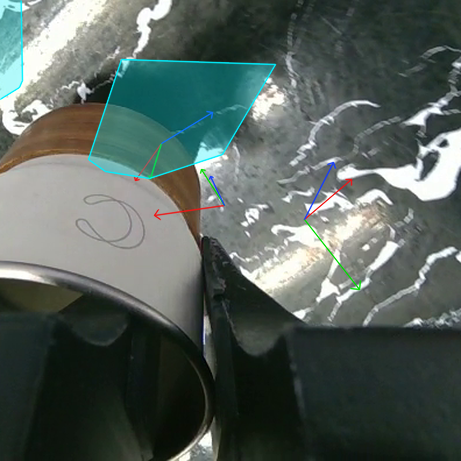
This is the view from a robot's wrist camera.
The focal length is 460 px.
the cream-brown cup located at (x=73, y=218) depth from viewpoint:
9.3 cm
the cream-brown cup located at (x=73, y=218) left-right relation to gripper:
left
